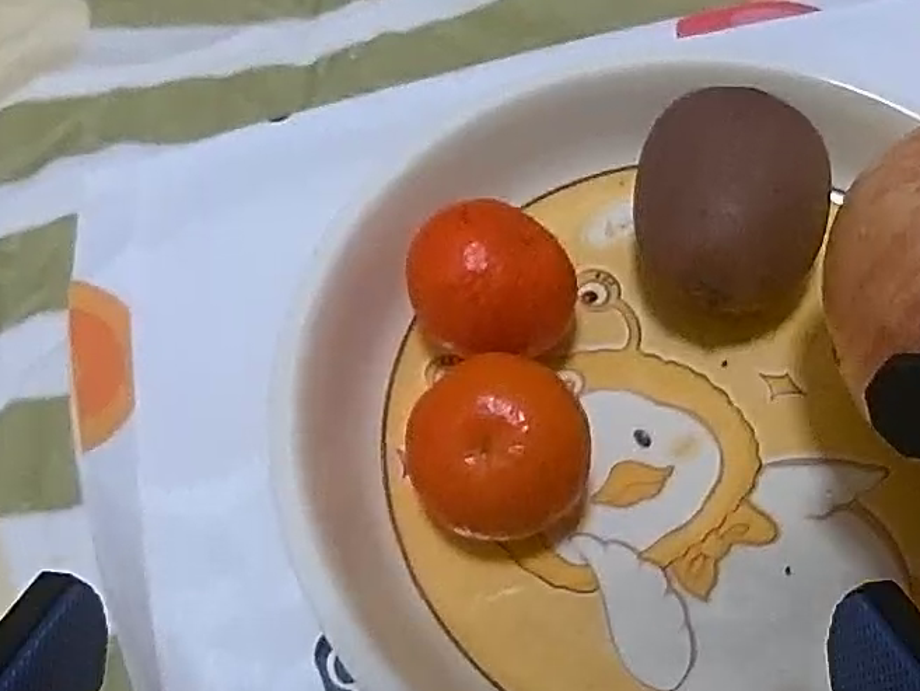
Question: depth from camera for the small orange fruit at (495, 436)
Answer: Roughly 16.2 centimeters.

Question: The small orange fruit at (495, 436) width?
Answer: Roughly 3.6 centimeters.

